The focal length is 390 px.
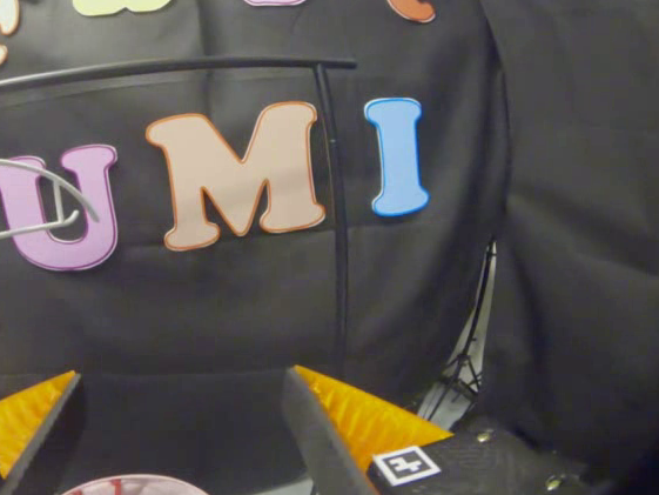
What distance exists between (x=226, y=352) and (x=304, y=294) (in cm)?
23.1

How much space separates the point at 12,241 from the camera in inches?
22.00

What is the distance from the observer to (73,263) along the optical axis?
63.0 cm

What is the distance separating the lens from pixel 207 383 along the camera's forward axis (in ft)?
2.641

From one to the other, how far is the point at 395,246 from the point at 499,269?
0.436 m

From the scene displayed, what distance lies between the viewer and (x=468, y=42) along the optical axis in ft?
2.916

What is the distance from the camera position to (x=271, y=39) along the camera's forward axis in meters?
0.711

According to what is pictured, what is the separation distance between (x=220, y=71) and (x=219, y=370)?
75.4cm

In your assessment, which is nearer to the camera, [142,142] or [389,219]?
[142,142]

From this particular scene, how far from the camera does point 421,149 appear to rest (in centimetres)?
88.1

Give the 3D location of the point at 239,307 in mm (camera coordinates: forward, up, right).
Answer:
(792, -149, -191)

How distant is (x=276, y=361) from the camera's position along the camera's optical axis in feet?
2.825

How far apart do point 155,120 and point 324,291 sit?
1.827 feet

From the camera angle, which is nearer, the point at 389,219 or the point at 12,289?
the point at 12,289

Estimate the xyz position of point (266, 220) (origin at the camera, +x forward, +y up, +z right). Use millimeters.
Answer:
(767, 63, -130)

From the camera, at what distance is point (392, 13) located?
806 mm

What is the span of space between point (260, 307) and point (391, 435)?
0.728m

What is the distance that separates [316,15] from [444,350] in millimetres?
1116

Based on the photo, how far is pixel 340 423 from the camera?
0.117 meters

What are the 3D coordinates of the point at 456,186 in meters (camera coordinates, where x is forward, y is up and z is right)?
(0.921, 0.162, 0.336)

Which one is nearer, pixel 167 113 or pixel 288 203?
pixel 167 113
